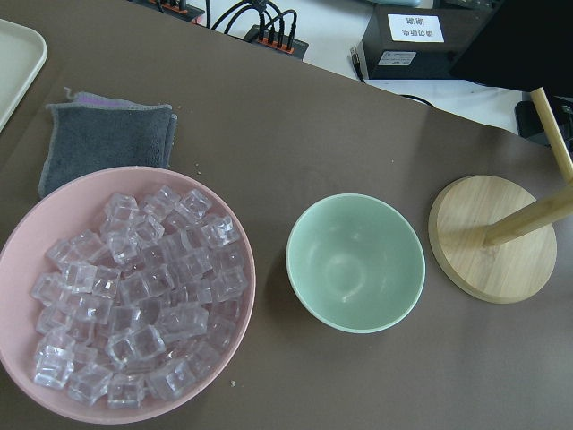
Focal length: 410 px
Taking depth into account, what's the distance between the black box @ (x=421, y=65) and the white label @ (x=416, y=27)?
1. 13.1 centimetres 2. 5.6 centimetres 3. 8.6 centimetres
2.
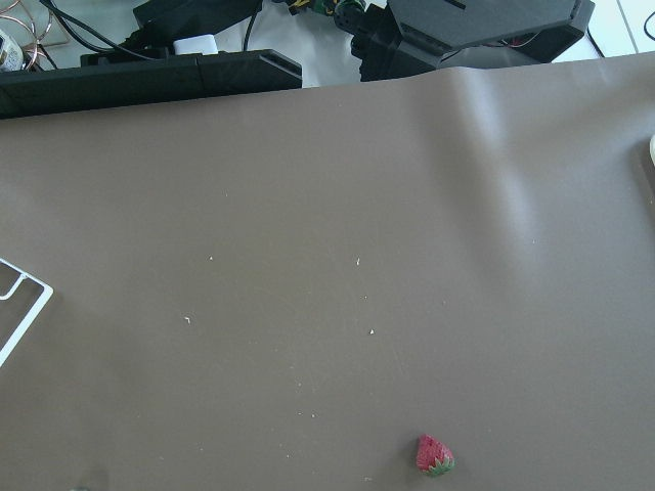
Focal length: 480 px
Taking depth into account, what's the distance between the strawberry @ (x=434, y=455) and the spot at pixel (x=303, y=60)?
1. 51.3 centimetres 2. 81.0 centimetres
1.
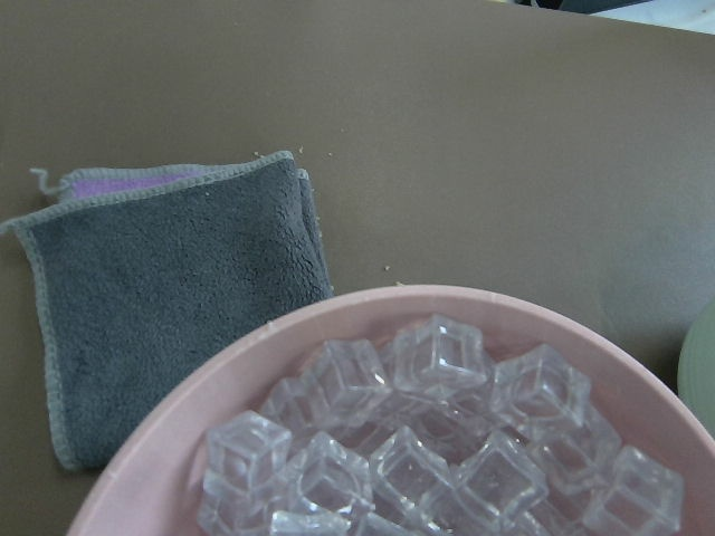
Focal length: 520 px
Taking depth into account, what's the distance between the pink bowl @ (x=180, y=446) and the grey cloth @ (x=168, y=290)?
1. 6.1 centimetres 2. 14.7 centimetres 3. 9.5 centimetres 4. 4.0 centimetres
3.
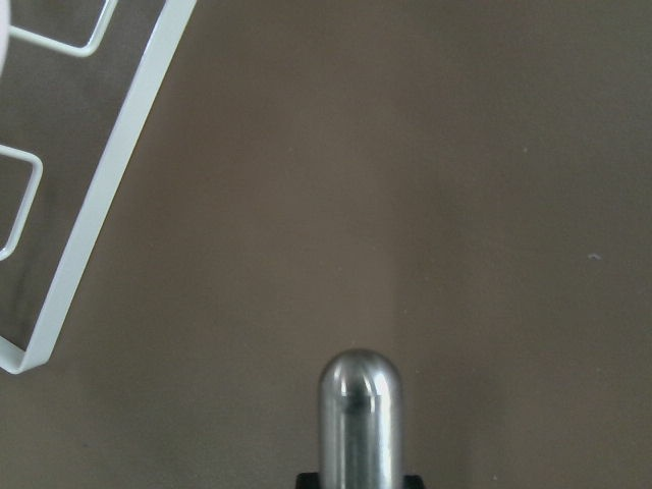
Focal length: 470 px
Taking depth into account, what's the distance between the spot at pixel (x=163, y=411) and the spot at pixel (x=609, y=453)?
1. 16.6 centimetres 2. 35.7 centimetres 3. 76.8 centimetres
1.
